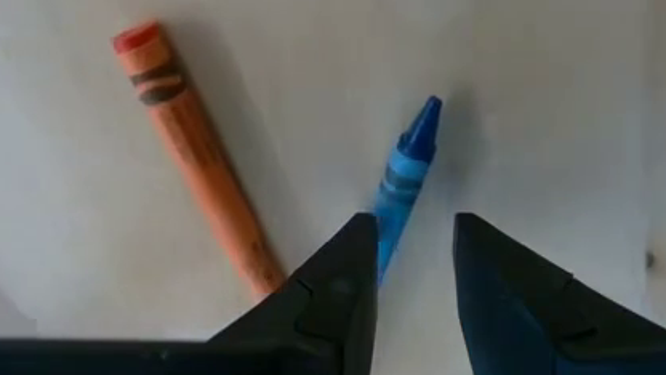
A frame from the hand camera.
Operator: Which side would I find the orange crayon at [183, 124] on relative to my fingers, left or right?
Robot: left
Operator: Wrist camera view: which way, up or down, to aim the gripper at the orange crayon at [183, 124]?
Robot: up
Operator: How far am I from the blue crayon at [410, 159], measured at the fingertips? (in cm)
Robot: roughly 1.8 cm
